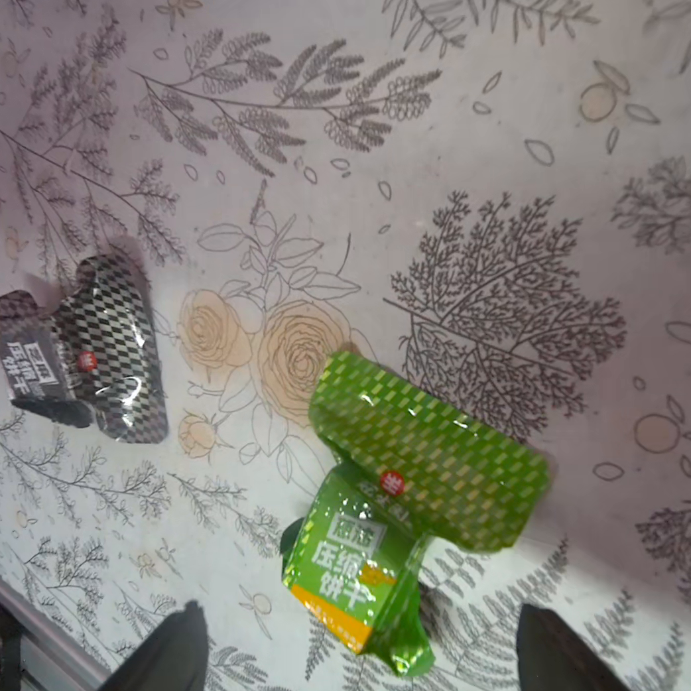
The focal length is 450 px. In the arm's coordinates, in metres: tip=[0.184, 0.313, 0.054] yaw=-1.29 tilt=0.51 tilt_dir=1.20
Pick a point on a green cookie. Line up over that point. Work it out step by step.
Green cookie: at (416, 492)
Going straight down, the gripper lands at: (400, 574)
Offset right in the image ≈ 0.001 m
Offset up in the image ≈ 0.019 m
Image right, in the arm's axes = (cos(yaw), sin(yaw)) = (cos(-1.29), sin(-1.29)) = (0.277, -0.961)
Image up, in the arm's axes = (-sin(yaw), cos(yaw)) = (0.961, 0.277)
Move = offset right × image right + offset up × image up = 0.001 × (0.277, -0.961) + 0.019 × (0.961, 0.277) = (0.019, 0.004) m
Goal = tip + move = (0.184, 0.313) + (0.019, 0.004) = (0.203, 0.317) m
Length of the move = √(0.019² + 0.004²) = 0.019 m
Lined up to begin with (within 0.02 m)? 0.019 < 0.02, so yes
